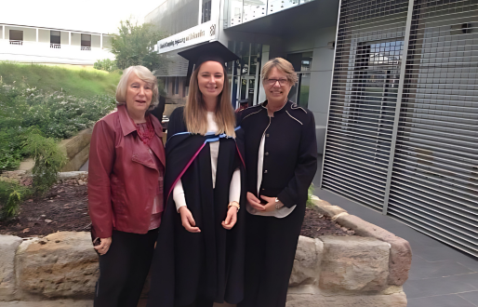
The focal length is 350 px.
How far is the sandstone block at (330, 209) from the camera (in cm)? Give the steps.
Opposite edges: (313, 199), (344, 215)
True size ~ 40.2 cm
Apparent size = sqrt((344 - 313)**2 + (215 - 199)**2) = 35 px
Depth = focal length * true size / apparent size = 350 * 40.2 / 35 = 402.0 cm
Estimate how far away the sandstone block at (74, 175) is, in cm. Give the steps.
Opposite edges: (57, 176), (88, 174)
True size ~ 38.8 cm
Apparent size = sqrt((88 - 57)**2 + (176 - 174)**2) = 31 px
Depth = focal length * true size / apparent size = 350 * 38.8 / 31 = 438.1 cm
